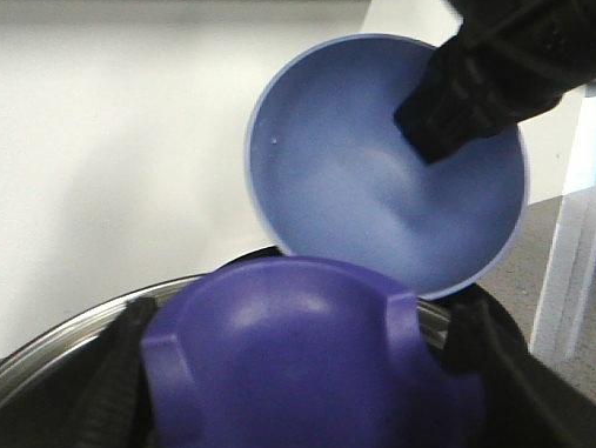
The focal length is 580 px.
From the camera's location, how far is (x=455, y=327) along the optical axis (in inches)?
4.06

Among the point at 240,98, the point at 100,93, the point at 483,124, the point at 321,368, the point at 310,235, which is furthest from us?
the point at 240,98

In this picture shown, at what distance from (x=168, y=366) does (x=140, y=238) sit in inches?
16.65

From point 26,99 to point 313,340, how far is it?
36.9 centimetres

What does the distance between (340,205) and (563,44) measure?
0.477 ft

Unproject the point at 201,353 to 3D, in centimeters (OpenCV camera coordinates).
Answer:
(-1.6, 2.1, 9.9)

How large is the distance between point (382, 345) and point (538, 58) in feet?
0.649

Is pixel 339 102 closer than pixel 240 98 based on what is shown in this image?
Yes

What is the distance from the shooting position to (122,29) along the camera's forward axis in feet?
1.369

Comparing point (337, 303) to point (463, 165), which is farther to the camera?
point (463, 165)

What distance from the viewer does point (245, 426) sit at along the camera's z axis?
9.5cm

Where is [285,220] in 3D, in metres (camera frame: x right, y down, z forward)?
(-0.007, -0.002, 0.314)

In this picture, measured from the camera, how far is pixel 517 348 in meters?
0.089

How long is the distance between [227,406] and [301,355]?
0.015m

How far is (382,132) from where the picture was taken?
345 mm

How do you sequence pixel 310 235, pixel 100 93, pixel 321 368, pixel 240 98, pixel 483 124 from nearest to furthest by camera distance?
pixel 321 368
pixel 483 124
pixel 310 235
pixel 100 93
pixel 240 98

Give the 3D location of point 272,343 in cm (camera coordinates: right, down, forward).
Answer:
(-0.5, 2.1, 10.5)

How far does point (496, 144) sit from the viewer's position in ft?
1.044

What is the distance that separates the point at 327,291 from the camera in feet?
0.358

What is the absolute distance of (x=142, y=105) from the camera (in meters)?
0.448

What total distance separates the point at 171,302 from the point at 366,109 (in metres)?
0.256

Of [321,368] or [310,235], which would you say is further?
[310,235]

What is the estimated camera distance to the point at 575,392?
0.080 m
